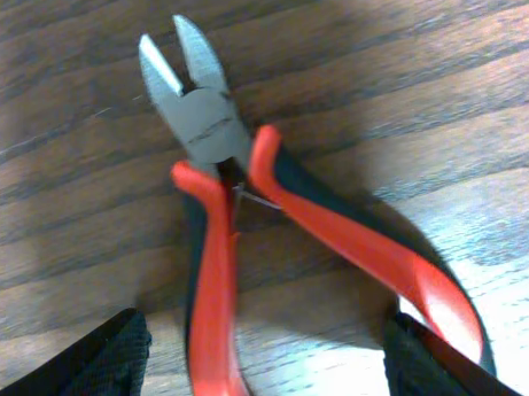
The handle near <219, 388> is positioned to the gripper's left.
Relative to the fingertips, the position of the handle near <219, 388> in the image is lower.
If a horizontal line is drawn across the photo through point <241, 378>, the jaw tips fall above it.
